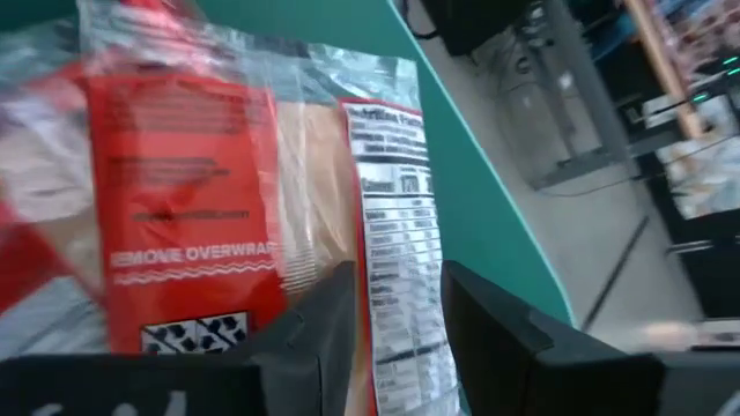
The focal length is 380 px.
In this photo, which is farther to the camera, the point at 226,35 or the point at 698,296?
the point at 698,296

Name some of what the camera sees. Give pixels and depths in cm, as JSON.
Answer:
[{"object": "uppermost packet", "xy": [382, 173], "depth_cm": 12.8}]

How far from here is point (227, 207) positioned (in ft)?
0.327

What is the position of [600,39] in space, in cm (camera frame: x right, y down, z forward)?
(135.7, -98.7, 214.8)

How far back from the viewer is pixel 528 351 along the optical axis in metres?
0.060

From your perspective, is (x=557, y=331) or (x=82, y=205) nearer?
(x=557, y=331)

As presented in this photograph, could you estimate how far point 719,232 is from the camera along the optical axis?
138.96 inches

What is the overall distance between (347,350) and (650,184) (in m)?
4.760

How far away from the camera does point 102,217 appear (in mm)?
89

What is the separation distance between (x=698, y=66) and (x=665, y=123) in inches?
15.35

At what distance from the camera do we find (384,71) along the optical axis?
13.9 cm

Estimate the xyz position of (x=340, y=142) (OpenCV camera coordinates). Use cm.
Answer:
(-0.9, -2.2, 12.2)

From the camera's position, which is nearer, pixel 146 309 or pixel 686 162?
pixel 146 309

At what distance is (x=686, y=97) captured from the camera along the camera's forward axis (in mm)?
1762

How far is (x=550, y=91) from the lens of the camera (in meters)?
2.525

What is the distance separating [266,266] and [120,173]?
0.138 ft

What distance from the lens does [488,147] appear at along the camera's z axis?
86.11 inches

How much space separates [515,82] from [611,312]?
5.738 ft
